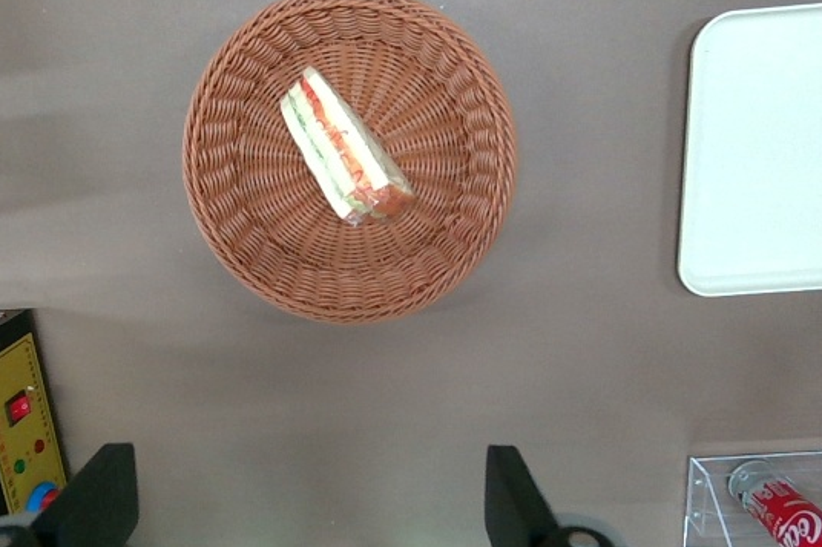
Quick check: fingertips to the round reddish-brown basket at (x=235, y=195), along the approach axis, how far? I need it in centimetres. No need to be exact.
It's 42cm.
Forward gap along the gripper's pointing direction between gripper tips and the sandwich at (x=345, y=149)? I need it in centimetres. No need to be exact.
Approx. 32cm.
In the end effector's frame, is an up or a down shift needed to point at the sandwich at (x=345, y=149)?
It's up.
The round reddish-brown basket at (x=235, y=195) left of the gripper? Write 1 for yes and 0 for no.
1
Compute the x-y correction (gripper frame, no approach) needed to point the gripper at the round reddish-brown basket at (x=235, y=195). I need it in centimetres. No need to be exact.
Shift 10cm to the left and 5cm up.
